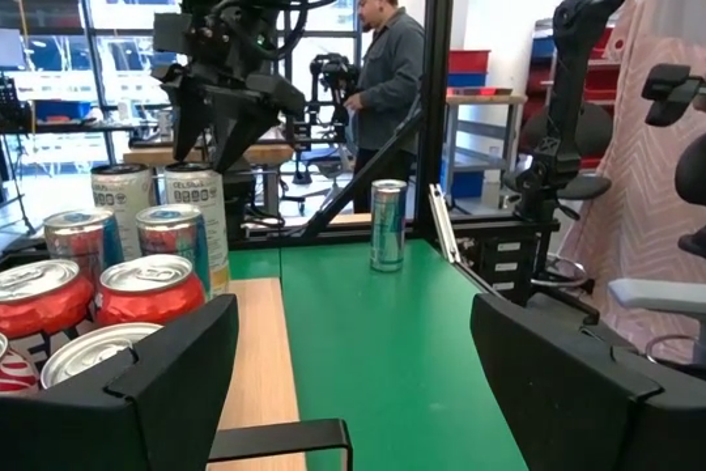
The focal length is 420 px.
[request] Must the jaws be moved left so they line up with the red can at 151,287? (Y/N)
[reply] Y
[request] how far ahead of the gripper tips is the red can at 151,287 along its axis
Round it.
[reply] 13 centimeters
[request] Looking at the image, how far left or right of the fingertips is the tall white can at 191,181? Round it.
[reply] 13 centimeters to the left
[request] what sideways move puts the gripper in line with the blue can at 171,223? Round it.
[reply] 13 centimeters to the left
[request] How far should the end effector advance along its axis to be level with the blue can at 171,223? Round it.
[reply] 22 centimeters
